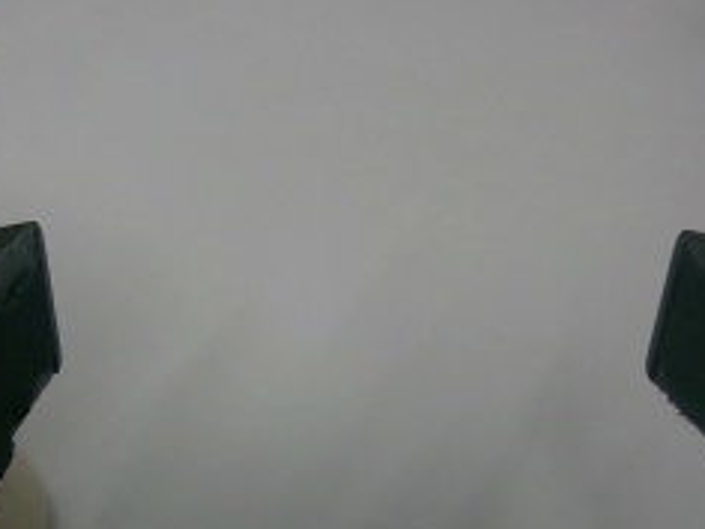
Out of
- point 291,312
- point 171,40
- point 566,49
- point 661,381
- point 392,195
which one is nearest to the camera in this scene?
point 661,381

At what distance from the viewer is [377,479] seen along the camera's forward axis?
0.139 metres

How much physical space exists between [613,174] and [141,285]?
0.143 metres

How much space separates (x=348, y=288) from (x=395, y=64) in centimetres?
11.8

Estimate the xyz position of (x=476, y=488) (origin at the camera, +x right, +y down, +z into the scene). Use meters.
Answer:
(0.025, 0.047, 0.135)

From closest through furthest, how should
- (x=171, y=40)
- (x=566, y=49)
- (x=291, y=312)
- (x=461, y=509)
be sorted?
(x=461, y=509)
(x=291, y=312)
(x=566, y=49)
(x=171, y=40)

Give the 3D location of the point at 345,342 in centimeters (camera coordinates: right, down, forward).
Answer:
(-0.2, 2.0, 16.6)

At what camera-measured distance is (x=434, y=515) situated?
132 millimetres

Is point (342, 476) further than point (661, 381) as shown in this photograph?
Yes

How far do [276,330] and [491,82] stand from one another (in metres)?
0.129

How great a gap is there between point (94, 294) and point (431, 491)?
4.51 inches

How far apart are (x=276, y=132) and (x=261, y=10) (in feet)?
0.350

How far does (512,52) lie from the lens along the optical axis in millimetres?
253

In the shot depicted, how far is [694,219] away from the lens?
0.181 meters

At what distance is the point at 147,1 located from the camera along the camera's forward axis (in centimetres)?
33.9

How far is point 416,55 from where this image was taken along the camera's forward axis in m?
0.261

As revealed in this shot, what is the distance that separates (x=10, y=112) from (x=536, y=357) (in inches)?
9.60

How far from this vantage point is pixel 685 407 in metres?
0.092

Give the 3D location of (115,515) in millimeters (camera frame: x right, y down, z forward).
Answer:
(-53, 56, 139)

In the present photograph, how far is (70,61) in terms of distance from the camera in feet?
0.993

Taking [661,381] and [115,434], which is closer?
[661,381]

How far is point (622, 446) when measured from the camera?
13.8 cm

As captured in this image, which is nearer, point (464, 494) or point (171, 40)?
point (464, 494)
